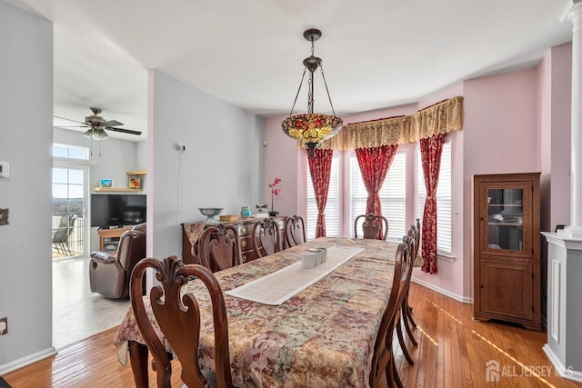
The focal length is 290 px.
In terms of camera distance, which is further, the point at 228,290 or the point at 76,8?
the point at 76,8

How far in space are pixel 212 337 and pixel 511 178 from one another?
3229 millimetres

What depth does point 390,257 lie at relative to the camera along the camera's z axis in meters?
2.50

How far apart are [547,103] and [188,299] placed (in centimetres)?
381

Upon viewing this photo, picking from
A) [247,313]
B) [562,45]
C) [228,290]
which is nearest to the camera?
[247,313]

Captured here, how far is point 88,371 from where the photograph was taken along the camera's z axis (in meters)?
2.17

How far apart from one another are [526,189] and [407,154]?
6.18ft

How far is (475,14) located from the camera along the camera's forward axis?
7.43ft

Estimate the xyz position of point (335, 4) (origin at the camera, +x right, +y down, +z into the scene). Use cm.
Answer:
(33, -144, 217)

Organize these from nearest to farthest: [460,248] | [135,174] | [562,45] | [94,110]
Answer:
[562,45] < [460,248] < [94,110] < [135,174]

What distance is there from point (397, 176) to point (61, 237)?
6901 millimetres

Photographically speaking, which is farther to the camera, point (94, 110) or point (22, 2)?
point (94, 110)

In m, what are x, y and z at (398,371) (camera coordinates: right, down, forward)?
(0.84, 1.38, 2.22)

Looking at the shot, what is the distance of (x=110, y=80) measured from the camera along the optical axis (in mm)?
3660

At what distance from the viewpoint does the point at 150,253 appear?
3.35 m

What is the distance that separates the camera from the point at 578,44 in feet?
7.37

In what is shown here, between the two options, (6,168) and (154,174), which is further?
(154,174)

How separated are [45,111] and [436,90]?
4.41 m

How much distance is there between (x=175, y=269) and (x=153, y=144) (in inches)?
109

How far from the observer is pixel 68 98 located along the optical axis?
4.30 metres

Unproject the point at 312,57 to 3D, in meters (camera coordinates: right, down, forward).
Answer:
(0.19, -1.22, 2.55)

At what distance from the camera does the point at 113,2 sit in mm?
2152

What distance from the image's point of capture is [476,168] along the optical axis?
139 inches
